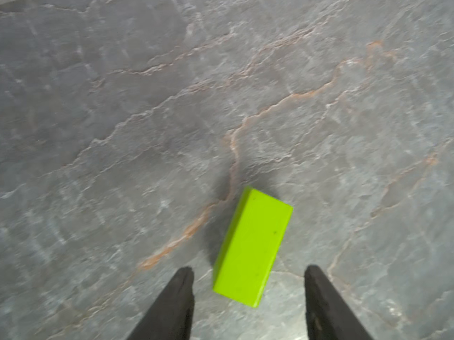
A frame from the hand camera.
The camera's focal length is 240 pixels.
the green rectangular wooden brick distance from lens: 143 mm
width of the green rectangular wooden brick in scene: 33 mm
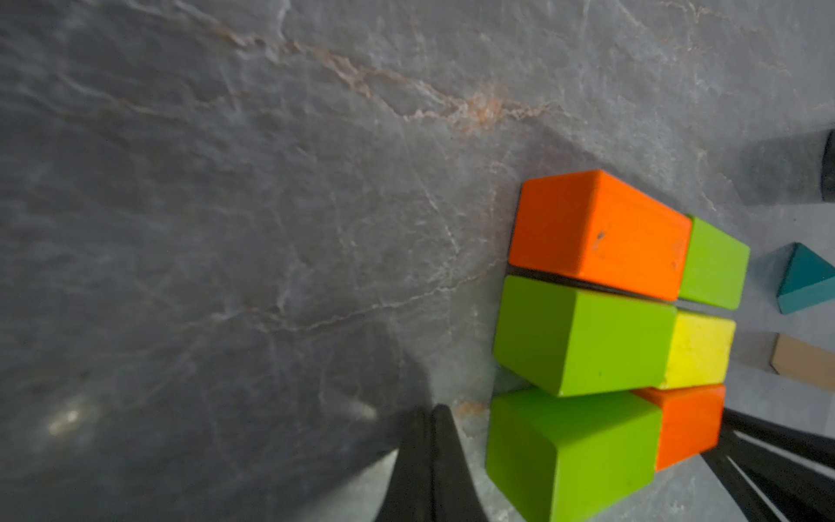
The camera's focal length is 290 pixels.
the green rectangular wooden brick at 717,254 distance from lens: 120 mm
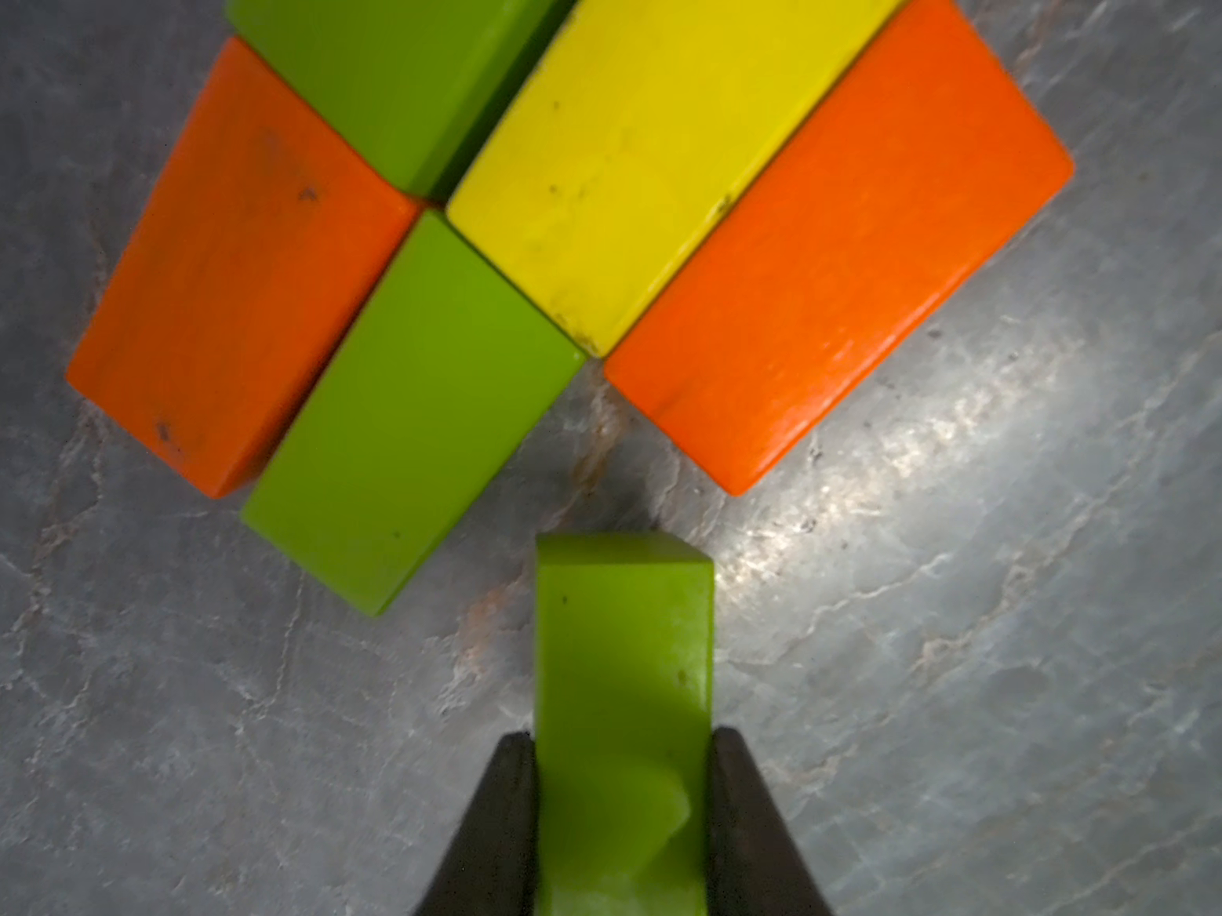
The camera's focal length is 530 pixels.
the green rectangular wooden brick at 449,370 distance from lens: 80 mm
